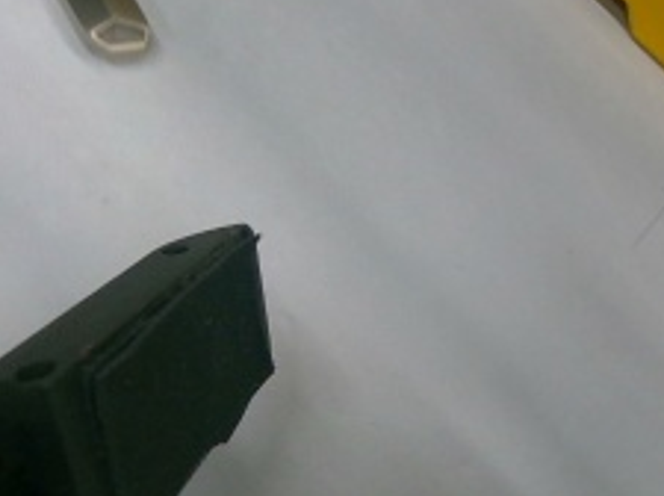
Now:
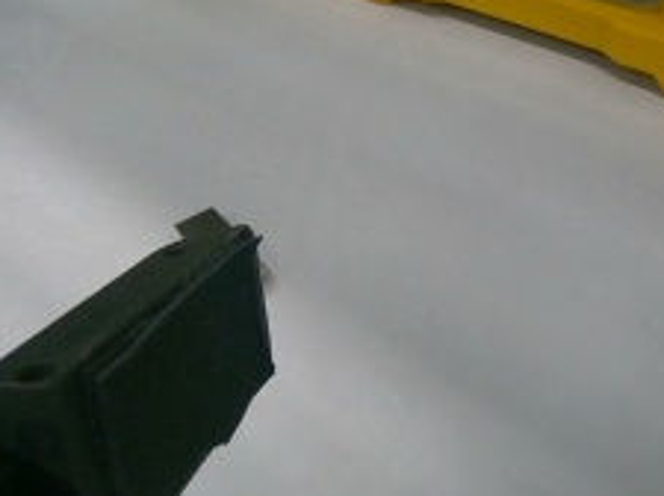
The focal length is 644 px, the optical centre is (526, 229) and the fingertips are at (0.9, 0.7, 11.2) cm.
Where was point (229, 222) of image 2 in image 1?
out of view
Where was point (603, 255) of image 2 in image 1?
[541, 168]
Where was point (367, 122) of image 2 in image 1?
out of view
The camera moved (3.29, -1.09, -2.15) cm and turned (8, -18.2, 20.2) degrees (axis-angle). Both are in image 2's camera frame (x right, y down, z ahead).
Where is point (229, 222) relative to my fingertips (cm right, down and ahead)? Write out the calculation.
In image 1: out of view, so can't triangulate
Depth by eye ≈ 19.4 cm
Right of the camera = (x - centre x) × depth / focal length = (229 - 526) × 19.4 / 644 = -8.9 cm
Down from the camera = (y - centre y) × depth / focal length = (222 - 229) × 19.4 / 644 = -0.2 cm
Offset = (right, down, depth) - fingertips = (-8.9, -0.2, 19.4) - (0.9, 0.7, 11.2) = (-9.8, -0.9, 8.2) cm
Would the fingertips close on that exact spot? no
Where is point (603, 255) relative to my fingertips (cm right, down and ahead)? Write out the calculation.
In image 1: (541, 168)
Lens distortion: small
With the camera's turn undone = (541, 168) rotated by (-8, 18.2, -20.2) degrees = (742, 217)
Disparity in x = 742 - 603 = 139 px
Pixels from centre = 742 - 526 = 216 px
Depth = (focal length × move right - pixels from centre × move ahead) / disparity = (644 × 3.29 - 216 × (-2.15)) / 139 = (2118.76 - (-464.4)) / 139 = 2583.16 / 139 = 18.6 cm
Right of the camera = (x - centre x) × depth / focal length = (603 - 526) × 18.6 / 644 = 2.2 cm
Down from the camera = (y - centre y) × depth / focal length = (255 - 229) × 18.6 / 644 = 0.8 cm
Offset = (right, down, depth) - fingertips = (2.2, 0.8, 18.6) - (0.9, 0.7, 11.2) = (1.3, 0.1, 7.4) cm
Would the fingertips close on that exact spot? no
